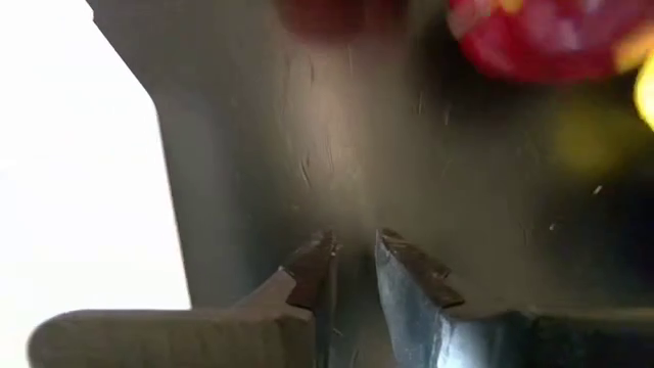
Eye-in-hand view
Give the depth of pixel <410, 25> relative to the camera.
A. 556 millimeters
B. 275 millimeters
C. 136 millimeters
C
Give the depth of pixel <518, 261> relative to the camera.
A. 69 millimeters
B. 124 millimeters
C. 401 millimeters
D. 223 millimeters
B
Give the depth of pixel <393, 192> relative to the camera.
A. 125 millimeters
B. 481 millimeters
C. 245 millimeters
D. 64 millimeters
A
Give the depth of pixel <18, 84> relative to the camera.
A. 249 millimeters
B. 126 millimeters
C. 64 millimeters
B
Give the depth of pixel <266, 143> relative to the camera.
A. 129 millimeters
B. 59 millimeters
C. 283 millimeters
A
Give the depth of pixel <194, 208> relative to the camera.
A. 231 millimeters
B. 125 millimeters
B
